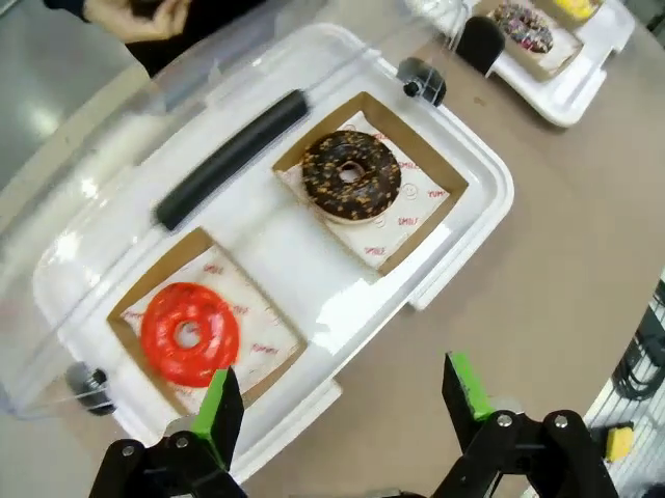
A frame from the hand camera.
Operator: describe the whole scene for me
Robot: A wrist camera looks down at a white tray with an open clear lid, holding two donuts in separate cardboard boxes lined with printed paper. Part of another white tray with more donuts shows at the top right, and a person's hand is at the top left. Two black gripper fingers with green pads come in from the bottom.
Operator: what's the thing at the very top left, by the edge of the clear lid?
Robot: It's part of a person's hand, next to dark clothing.
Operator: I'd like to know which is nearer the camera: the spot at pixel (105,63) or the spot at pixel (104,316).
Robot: spot at pixel (104,316)
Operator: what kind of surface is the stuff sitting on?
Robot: A plain brownish-tan tabletop.
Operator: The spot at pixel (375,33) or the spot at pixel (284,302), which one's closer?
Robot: spot at pixel (375,33)
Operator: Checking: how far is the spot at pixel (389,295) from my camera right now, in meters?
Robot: 0.342
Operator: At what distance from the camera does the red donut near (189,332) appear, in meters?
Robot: 0.318
